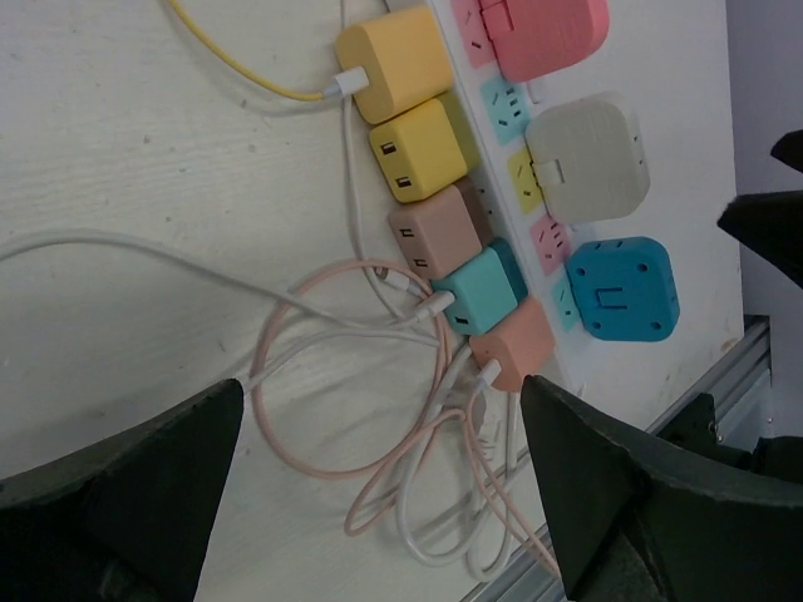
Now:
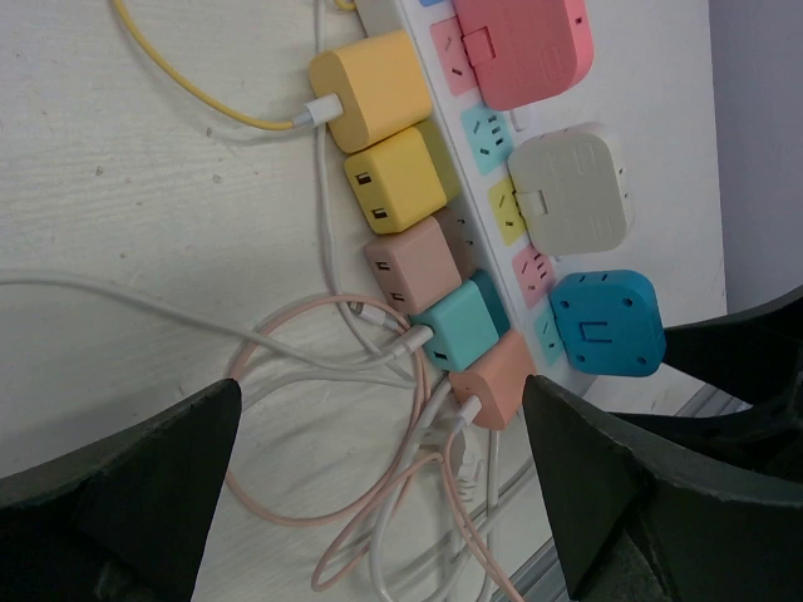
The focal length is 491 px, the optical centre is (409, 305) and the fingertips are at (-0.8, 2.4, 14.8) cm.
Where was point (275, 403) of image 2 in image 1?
[307, 361]
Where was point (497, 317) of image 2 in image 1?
[515, 284]
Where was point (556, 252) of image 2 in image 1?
[572, 221]
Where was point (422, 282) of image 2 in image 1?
[444, 249]
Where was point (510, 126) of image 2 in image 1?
[527, 98]
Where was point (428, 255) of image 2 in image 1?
[450, 223]
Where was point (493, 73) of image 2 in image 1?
[511, 45]
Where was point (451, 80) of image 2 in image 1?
[470, 53]
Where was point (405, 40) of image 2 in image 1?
[427, 14]
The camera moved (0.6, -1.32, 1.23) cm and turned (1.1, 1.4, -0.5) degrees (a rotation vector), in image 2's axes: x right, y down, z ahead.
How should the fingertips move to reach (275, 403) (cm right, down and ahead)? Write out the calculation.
Same point in image 1: (307, 361)
Lens distortion: small
Corrected for the turn = (307, 361) rotated by (-1.1, -1.4, 0.5) degrees = (294, 370)
Parallax in y = 370 - 403 = -33 px
Pixels from centre = 370 - 305 = 65 px
Depth = (focal length × move down - pixels from centre × move ahead) / parallax = (491 × (-1.32) - 65 × 1.23) / (-33) = (-648.12 - 79.95) / (-33) = -728.07 / (-33) = 22.1 cm
Right of the camera = (x - centre x) × depth / focal length = (275 - 409) × 22.1 / 491 = -6.0 cm
Down from the camera = (y - centre y) × depth / focal length = (403 - 305) × 22.1 / 491 = 4.4 cm
From the fingertips = (right, down, depth) - fingertips = (-6.0, 4.4, 22.1) - (-0.8, 2.4, 14.8) = (-5.2, 2.0, 7.3) cm
If I closed now, would that point be between the fingertips? no
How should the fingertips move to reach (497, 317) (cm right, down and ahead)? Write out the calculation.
Same point in image 1: (515, 284)
Lens distortion: small
Corrected for the turn = (515, 284) rotated by (-1.1, -1.4, 0.5) degrees = (503, 294)
Parallax in y = 294 - 317 = -23 px
Pixels from centre = 294 - 305 = -11 px
Depth = (focal length × move down - pixels from centre × move ahead) / parallax = (491 × (-1.32) - (-11) × 1.23) / (-23) = (-648.12 - (-13.53)) / (-23) = -634.59 / (-23) = 27.6 cm
Right of the camera = (x - centre x) × depth / focal length = (497 - 409) × 27.6 / 491 = 4.9 cm
Down from the camera = (y - centre y) × depth / focal length = (317 - 305) × 27.6 / 491 = 0.7 cm
From the fingertips = (right, down, depth) - fingertips = (4.9, 0.7, 27.6) - (-0.8, 2.4, 14.8) = (5.7, -1.7, 12.8) cm
If I closed now, would that point be between the fingertips? no
